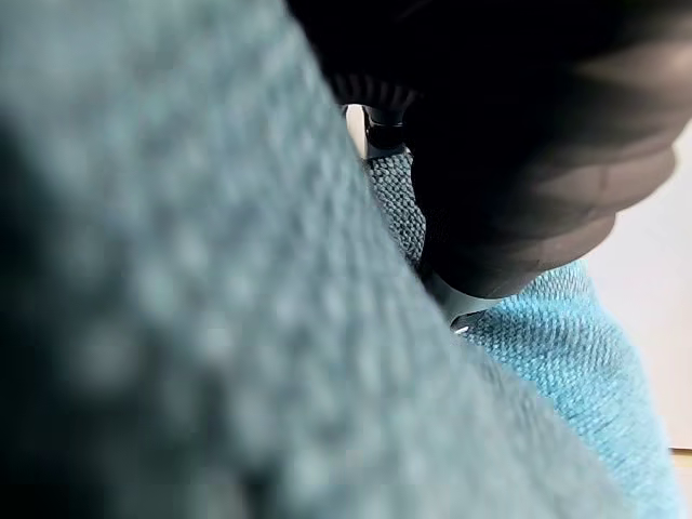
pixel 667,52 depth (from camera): 41 mm
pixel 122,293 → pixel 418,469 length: 52 mm
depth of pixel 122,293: 50 mm
